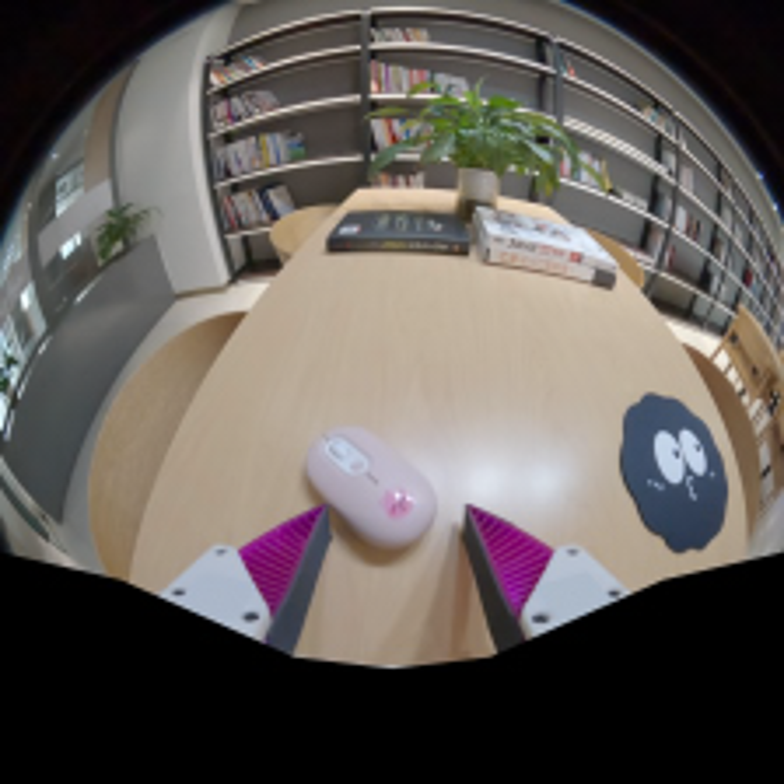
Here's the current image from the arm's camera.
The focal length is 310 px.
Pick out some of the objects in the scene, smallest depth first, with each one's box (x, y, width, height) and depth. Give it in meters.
pink computer mouse: [308, 427, 130, 123], 0.185 m
white book: [476, 206, 140, 67], 0.438 m
white book: [476, 228, 140, 59], 0.447 m
black book: [326, 210, 143, 46], 0.493 m
wooden chair: [588, 231, 56, 56], 0.726 m
wooden chair: [270, 203, 66, 59], 0.777 m

